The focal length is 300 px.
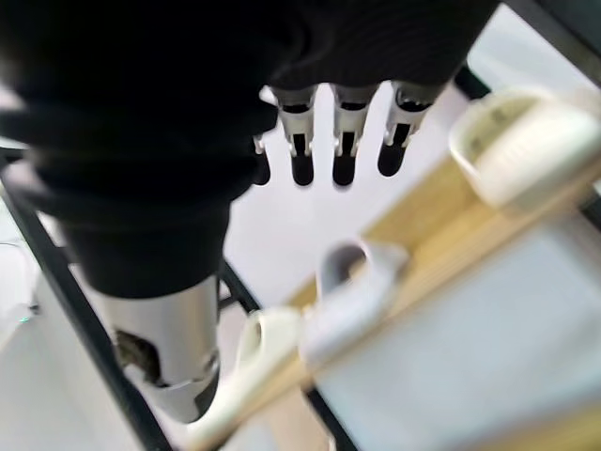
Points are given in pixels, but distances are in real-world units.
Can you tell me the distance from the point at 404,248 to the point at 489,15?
43.9 cm

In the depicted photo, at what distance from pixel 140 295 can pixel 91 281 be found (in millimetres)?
11

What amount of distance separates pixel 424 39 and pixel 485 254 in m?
0.224

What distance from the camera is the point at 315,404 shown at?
1.971 feet

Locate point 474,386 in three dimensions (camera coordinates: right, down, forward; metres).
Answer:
(0.287, 0.225, 0.463)

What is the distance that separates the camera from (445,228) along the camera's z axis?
1.388ft

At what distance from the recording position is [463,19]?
6.2 centimetres

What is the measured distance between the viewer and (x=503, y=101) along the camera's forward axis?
0.991 ft

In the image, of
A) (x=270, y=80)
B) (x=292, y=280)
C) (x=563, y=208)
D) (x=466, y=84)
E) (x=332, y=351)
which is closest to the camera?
(x=270, y=80)

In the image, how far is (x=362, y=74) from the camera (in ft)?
0.236

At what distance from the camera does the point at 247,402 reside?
0.381 m

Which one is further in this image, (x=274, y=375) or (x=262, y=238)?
(x=262, y=238)

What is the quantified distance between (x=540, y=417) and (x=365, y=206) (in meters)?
0.399

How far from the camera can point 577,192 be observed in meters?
0.205

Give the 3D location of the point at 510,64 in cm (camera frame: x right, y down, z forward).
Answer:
(30.8, -24.4, 41.4)

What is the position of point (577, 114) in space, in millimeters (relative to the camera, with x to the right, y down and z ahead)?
(199, -87, 204)

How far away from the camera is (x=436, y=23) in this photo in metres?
0.061

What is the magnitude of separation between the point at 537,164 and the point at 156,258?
0.827 ft

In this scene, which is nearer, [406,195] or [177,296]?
[177,296]

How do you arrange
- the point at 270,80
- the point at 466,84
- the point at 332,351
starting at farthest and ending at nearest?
the point at 466,84 > the point at 332,351 > the point at 270,80

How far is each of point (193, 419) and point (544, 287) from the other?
49.0 centimetres

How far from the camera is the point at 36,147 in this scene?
5.0 cm
